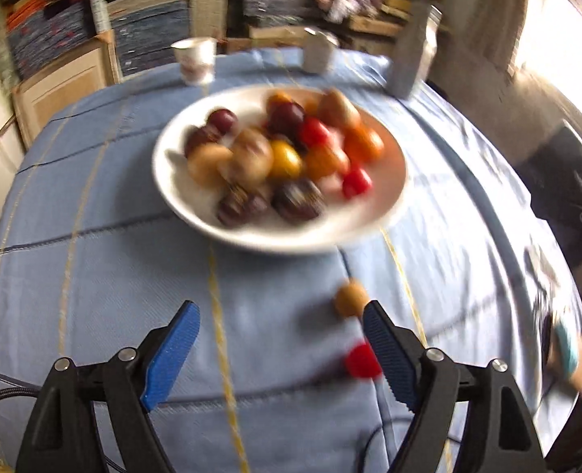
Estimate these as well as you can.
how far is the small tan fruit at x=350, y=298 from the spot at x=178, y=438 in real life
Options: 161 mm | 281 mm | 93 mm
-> 161 mm
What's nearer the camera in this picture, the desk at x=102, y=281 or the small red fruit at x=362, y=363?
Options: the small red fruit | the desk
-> the small red fruit
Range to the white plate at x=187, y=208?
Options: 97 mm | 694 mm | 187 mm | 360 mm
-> 187 mm
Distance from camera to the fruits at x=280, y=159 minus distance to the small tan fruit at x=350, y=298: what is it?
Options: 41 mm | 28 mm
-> 41 mm
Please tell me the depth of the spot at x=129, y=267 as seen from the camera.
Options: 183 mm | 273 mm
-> 183 mm
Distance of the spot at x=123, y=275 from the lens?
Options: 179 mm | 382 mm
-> 179 mm
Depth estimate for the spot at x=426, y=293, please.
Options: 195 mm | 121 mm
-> 195 mm
